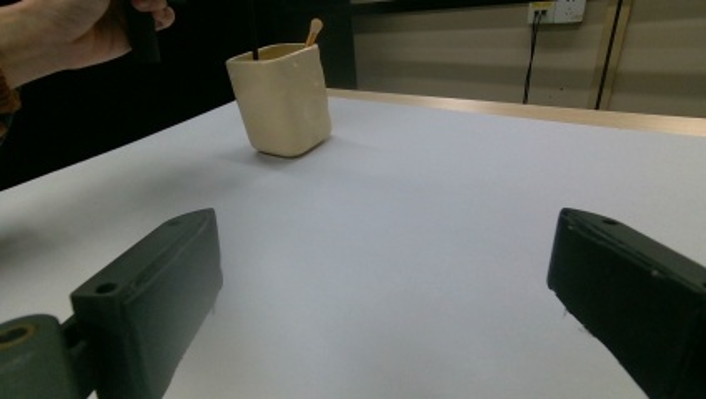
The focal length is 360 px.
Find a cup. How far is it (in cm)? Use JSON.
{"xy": [278, 83], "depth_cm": 36.4}
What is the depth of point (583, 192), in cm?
28.1
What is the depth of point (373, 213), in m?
0.300
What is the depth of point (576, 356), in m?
0.173
